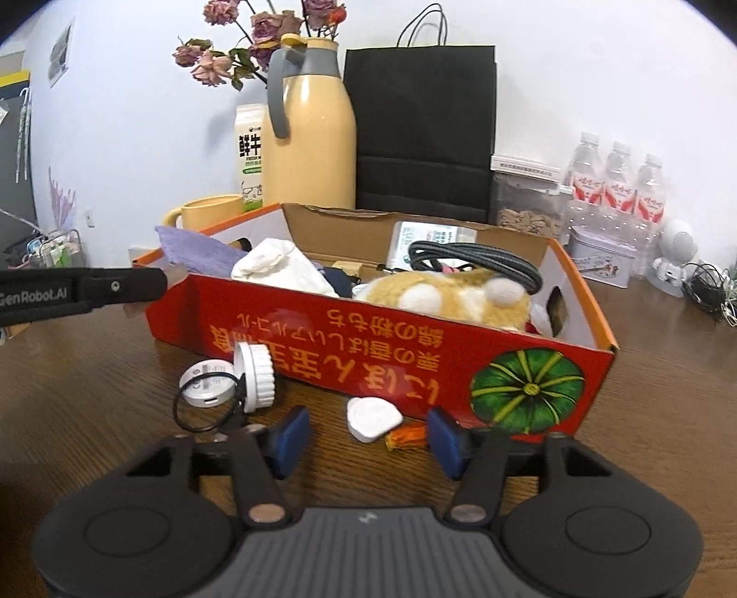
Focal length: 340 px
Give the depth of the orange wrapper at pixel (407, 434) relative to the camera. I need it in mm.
172
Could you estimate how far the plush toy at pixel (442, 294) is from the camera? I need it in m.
0.178
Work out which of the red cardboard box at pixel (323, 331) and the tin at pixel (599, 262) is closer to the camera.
red cardboard box
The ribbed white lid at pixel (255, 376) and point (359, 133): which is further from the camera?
point (359, 133)
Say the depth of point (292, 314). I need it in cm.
18.3
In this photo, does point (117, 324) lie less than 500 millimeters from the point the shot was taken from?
Yep.
